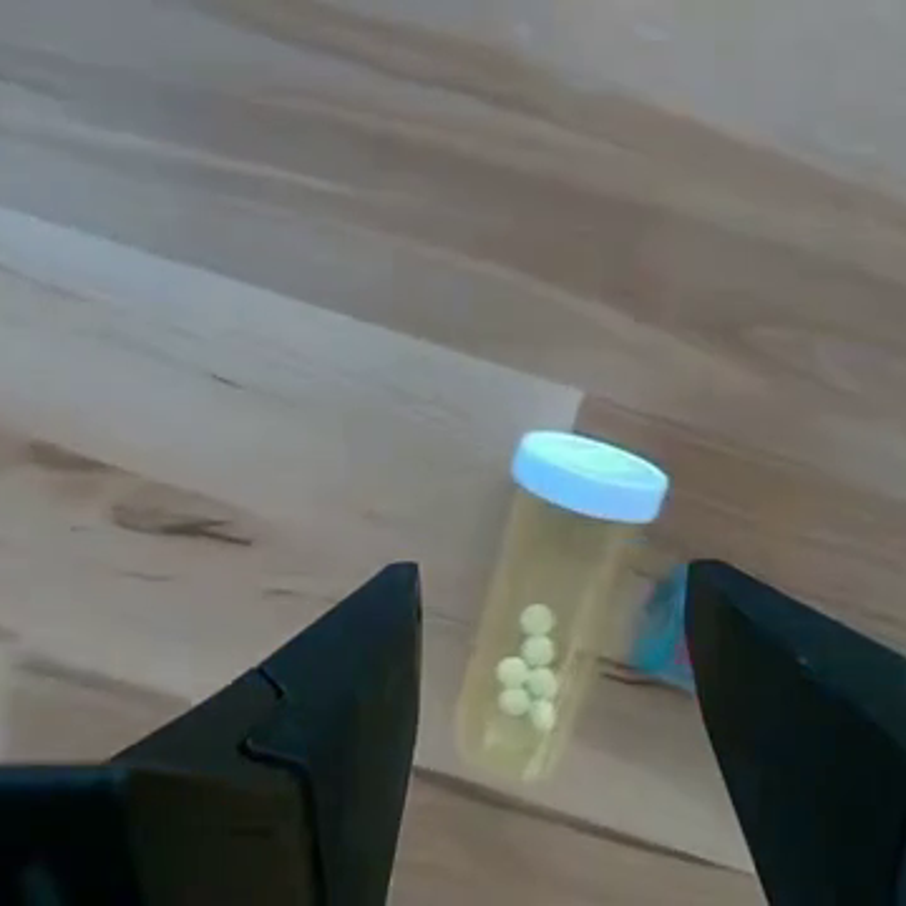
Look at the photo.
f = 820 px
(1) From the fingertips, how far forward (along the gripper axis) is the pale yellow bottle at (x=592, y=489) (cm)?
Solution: 4.0
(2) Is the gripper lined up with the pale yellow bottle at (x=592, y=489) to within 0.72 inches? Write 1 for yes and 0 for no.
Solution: 1
